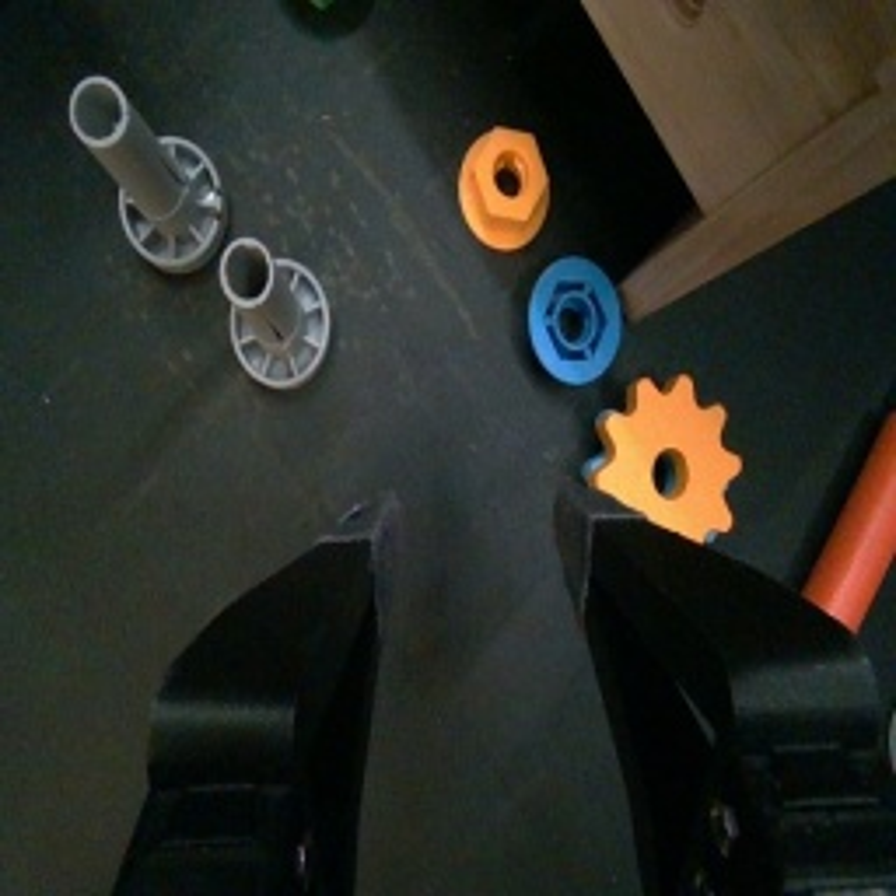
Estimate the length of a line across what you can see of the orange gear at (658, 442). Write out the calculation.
True size ≈ 4.7 cm
Endpoints: (610, 414), (728, 482)
Size in pixels = √((728 - 610)² + (482 - 414)²) = 136 px
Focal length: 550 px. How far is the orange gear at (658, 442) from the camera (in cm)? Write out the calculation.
Depth = focal length · true size / size in pixels = 550 · 4.7 / 136 = 19.0 cm
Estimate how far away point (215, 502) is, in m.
0.19
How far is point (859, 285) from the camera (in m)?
0.22
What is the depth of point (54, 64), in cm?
18.8
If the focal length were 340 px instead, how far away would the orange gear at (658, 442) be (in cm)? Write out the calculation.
Depth = focal length · true size / size in pixels = 340 · 4.7 / 136 = 11.8 cm
